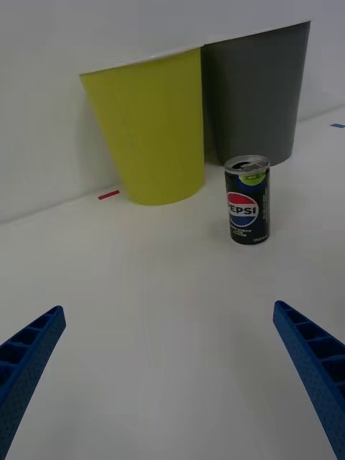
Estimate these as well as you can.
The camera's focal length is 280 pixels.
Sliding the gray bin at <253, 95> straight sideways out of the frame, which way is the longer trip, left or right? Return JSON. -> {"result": "left"}
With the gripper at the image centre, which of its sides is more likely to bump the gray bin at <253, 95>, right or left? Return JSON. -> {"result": "right"}
